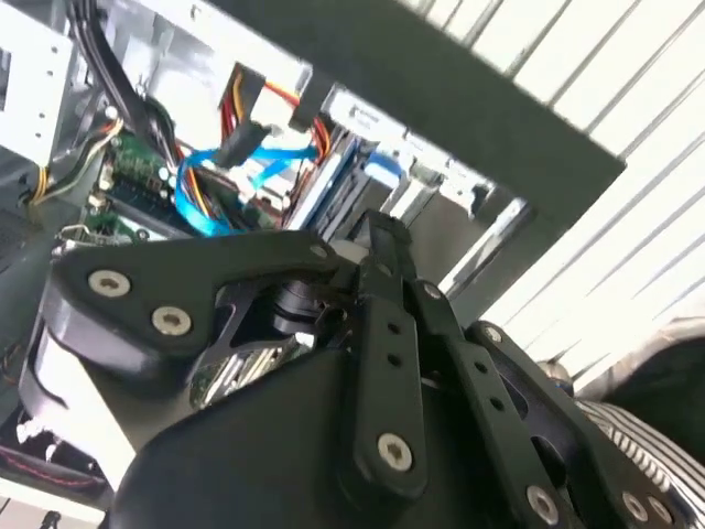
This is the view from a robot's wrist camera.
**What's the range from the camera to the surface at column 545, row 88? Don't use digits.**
thirty-three centimetres

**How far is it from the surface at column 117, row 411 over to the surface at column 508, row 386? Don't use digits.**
nine centimetres

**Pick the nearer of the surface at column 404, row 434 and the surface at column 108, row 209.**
the surface at column 404, row 434

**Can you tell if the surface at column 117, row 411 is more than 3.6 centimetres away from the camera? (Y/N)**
Y

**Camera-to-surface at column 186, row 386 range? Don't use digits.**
seven centimetres

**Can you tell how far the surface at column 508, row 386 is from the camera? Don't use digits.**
eleven centimetres

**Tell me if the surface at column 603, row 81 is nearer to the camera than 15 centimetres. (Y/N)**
N

